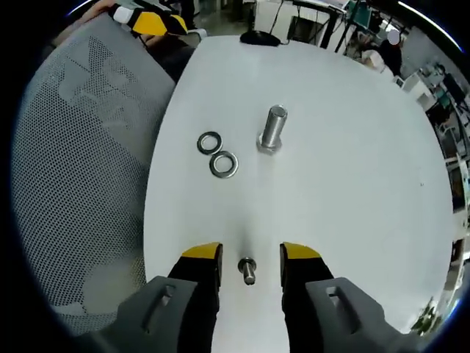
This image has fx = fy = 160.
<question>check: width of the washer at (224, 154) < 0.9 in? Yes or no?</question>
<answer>no</answer>
